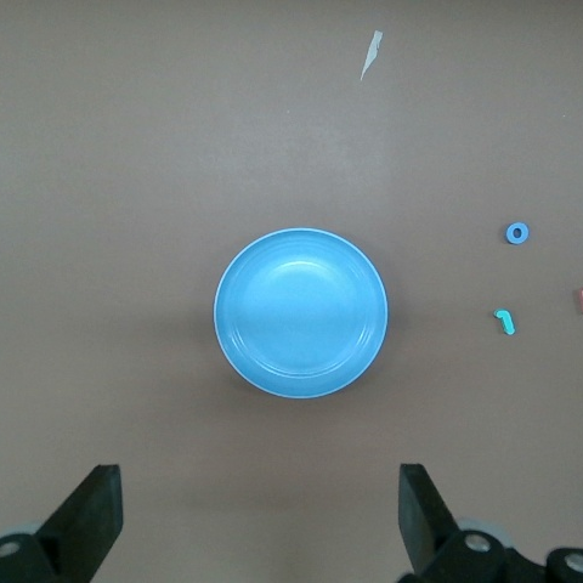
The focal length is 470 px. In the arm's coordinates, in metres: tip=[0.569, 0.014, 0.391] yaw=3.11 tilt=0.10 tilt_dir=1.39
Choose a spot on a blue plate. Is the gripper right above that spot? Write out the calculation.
Blue plate: pixel (300, 300)
Where the gripper would land: (287, 288)
Error right in the image ≈ 0.015 m
Error up in the image ≈ -0.015 m
Image right, in the arm's axes = (cos(yaw), sin(yaw)) = (cos(3.11), sin(3.11)) = (-1.000, 0.032)
Image up, in the arm's axes = (-sin(yaw), cos(yaw)) = (-0.032, -1.000)
Move = error right × image right + error up × image up = 0.015 × (-1.000, 0.032) + (-0.015) × (-0.032, -1.000) = (-0.015, 0.015) m
Target = tip + move = (0.569, 0.014) + (-0.015, 0.015) = (0.554, 0.029) m
Length of the move = √((-0.015)² + 0.015²) = 0.021 m
Lined up (within 0.02 m)? 0.021 ≥ 0.02, so no
